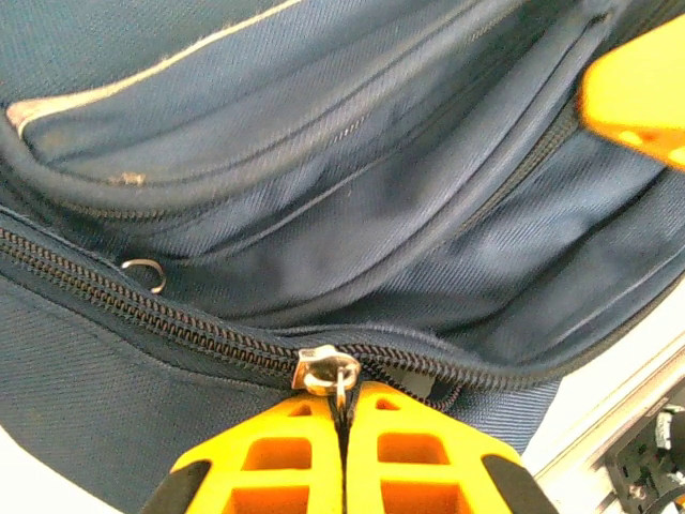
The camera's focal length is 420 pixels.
Of the point at (641, 431) and the point at (562, 133), which lies nearer to the camera?

The point at (562, 133)

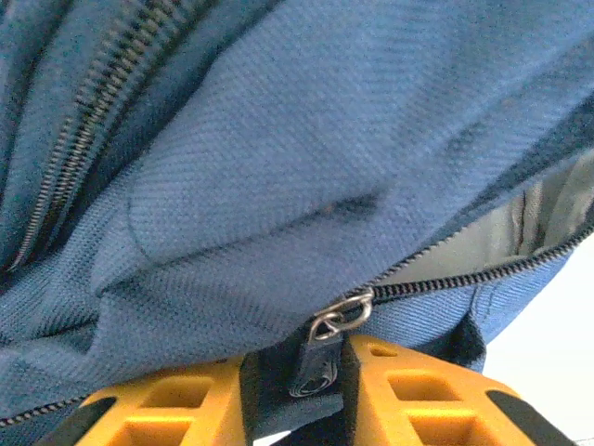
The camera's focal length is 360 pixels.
Of the point at (456, 295) and the point at (201, 346), which lies nearer to the camera?

The point at (201, 346)

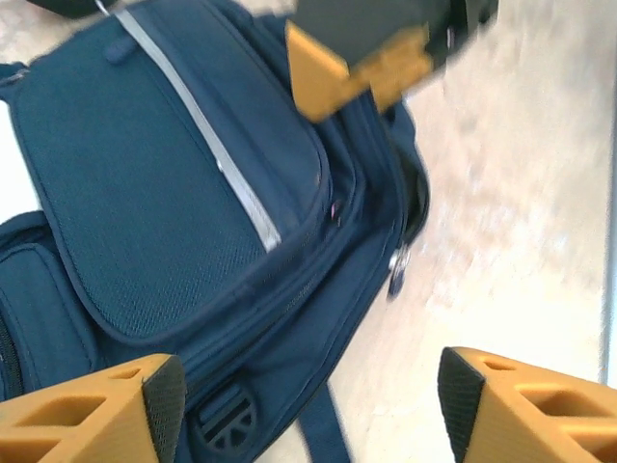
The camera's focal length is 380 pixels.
Of the point at (411, 435) and the point at (45, 17), which lies nearer to the camera?

The point at (411, 435)

